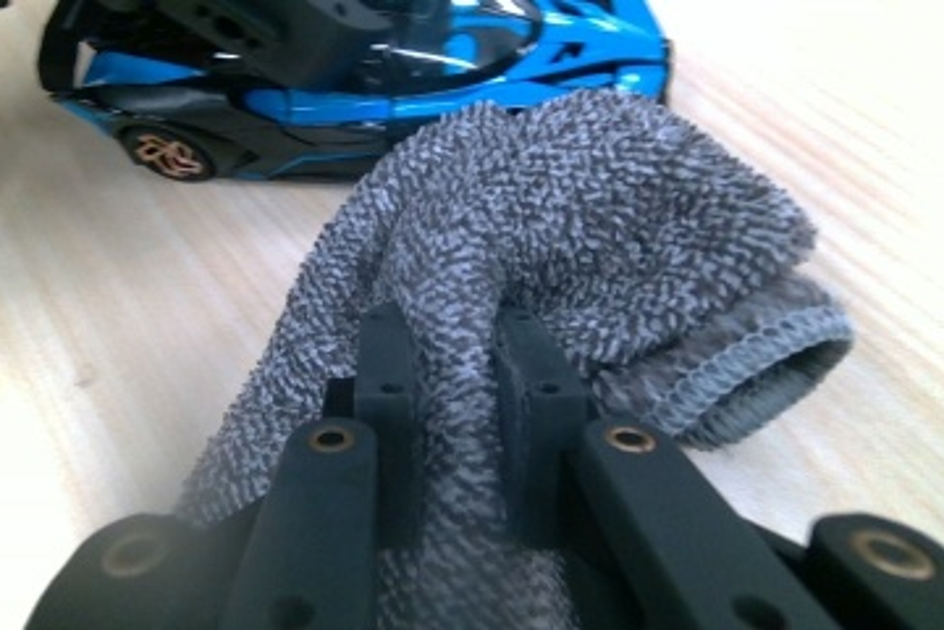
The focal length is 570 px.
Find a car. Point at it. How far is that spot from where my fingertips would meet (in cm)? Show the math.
Where the fingertips would meet: at (440, 358), depth ≈ 11.2 cm
Car: at (200, 114), depth ≈ 13.1 cm
Ahead = object depth - fingertip depth = 13.1 - 11.2 = 1.9 cm
Right of the fingertips ≈ -5.4 cm
Down from the fingertips ≈ -5.5 cm
Total distance = √(ahead² + right² + down²) = √(1.9² + (-5.4)² + (-5.5)²) = 7.9 cm
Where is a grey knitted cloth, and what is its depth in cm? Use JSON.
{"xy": [570, 211], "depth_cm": 8.4}
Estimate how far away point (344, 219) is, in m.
0.099
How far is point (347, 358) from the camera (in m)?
0.093
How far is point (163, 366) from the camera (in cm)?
13.6
